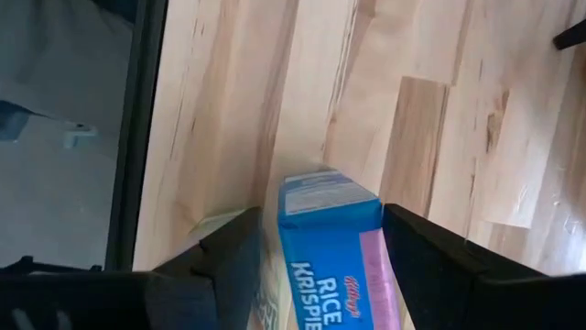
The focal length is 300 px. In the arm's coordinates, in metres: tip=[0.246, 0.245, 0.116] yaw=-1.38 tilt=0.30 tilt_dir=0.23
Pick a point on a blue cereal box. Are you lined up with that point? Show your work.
Blue cereal box: pixel (328, 240)
Spot straight below the gripper: (328, 215)
Error right in the image ≈ 0.000 m
Error up in the image ≈ -0.008 m
Image right, in the arm's axes = (cos(yaw), sin(yaw)) = (cos(-1.38), sin(-1.38)) = (0.190, -0.982)
Image up, in the arm's axes = (-sin(yaw), cos(yaw)) = (0.982, 0.190)
Move = error right * image right + error up * image up = 0.000 * (0.190, -0.982) + (-0.008) * (0.982, 0.190) = (-0.008, -0.002) m
Goal = tip + move = (0.246, 0.245) + (-0.008, -0.002) = (0.238, 0.243) m
Length of the move = sqrt((-0.008)^2 + (-0.002)^2) = 0.008 m
Lined up (within 0.02 m)? 0.008 < 0.02, so yes
